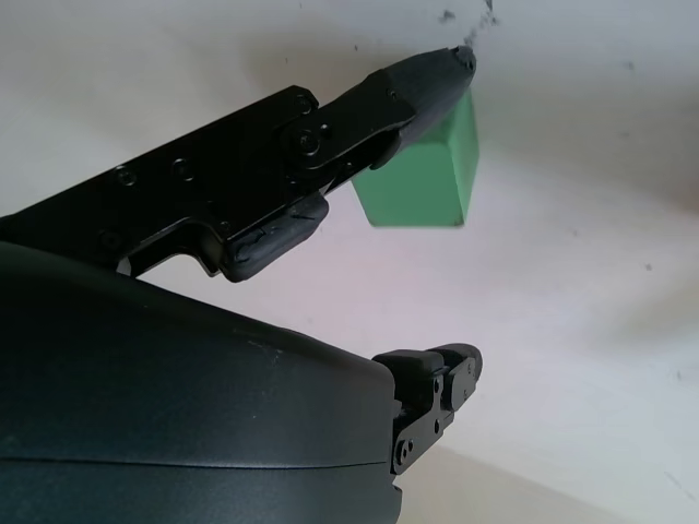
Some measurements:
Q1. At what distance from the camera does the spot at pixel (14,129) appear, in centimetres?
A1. Roughly 33.5 cm from the viewpoint.

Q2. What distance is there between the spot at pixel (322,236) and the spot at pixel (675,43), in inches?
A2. It comes to 8.8 in.

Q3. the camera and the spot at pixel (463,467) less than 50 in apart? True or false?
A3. True.

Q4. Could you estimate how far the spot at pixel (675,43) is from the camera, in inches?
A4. It's 6.1 in away.

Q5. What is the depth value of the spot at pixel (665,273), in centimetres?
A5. I'd say 24.5 cm.

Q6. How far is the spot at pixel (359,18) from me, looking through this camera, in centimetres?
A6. It's 18.3 cm away.

